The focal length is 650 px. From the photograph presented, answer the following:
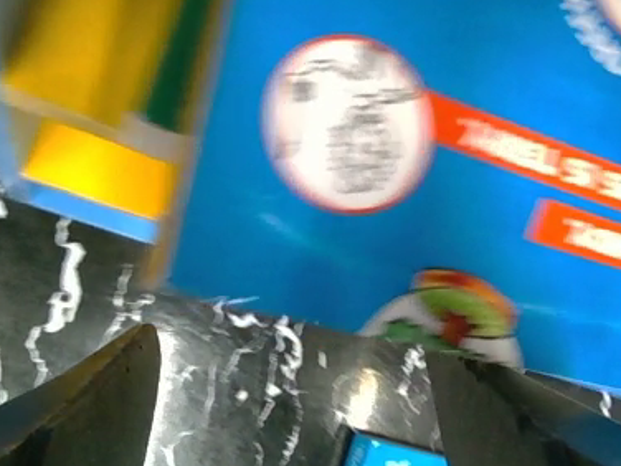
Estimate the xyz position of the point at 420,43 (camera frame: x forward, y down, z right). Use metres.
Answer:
(0.100, -0.029, 0.017)

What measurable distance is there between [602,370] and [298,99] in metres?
0.063

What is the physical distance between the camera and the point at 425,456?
1.409 ft

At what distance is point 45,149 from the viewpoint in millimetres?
236

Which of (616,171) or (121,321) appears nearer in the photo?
(616,171)

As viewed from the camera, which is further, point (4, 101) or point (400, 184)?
point (4, 101)

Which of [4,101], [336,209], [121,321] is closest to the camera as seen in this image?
[336,209]

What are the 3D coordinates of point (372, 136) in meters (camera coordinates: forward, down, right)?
(0.096, -0.014, 0.009)

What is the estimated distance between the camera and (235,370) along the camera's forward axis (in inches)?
15.96

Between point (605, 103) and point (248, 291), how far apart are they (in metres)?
0.066

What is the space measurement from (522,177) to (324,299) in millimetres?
37

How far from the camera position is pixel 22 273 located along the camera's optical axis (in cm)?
36.0

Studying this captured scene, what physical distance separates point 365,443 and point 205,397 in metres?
0.110

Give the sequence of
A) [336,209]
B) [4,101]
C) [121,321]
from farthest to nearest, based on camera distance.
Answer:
[121,321] → [4,101] → [336,209]

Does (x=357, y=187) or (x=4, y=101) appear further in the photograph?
(x=4, y=101)

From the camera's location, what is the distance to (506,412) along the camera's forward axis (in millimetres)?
97

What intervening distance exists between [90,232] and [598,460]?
34.2 cm

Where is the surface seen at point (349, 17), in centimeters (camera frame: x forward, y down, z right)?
(9.7, -3.2, 0.6)

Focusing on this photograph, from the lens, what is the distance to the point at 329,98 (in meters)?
0.095

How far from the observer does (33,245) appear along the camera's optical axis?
36.3 cm

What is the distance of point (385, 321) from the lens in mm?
94

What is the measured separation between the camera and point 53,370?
364 mm
